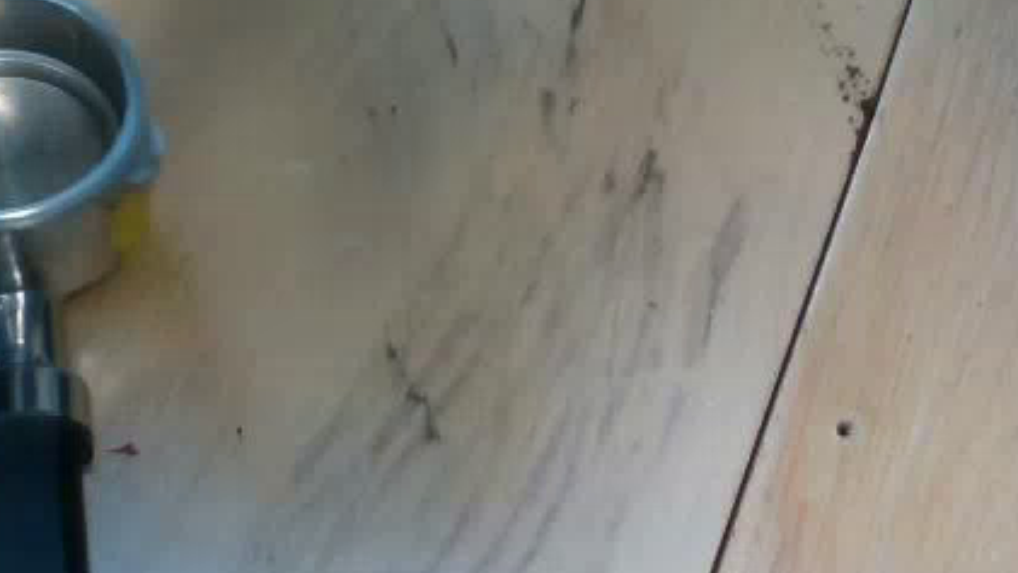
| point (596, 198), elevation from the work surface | 0cm. |
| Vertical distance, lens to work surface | 29cm. |
